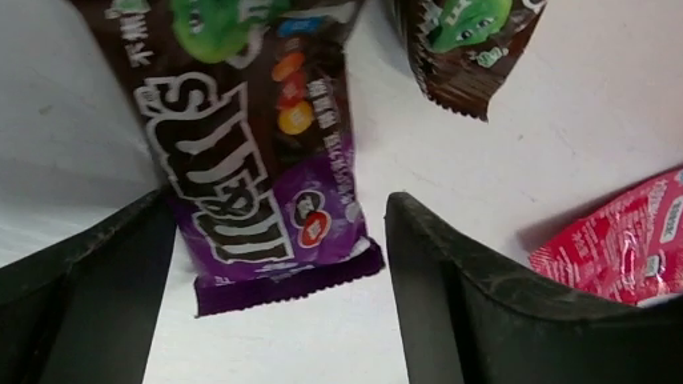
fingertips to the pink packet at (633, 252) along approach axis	4 centimeters
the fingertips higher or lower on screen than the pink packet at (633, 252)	Higher
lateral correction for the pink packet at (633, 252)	Right
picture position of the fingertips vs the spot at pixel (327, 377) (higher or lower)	Higher
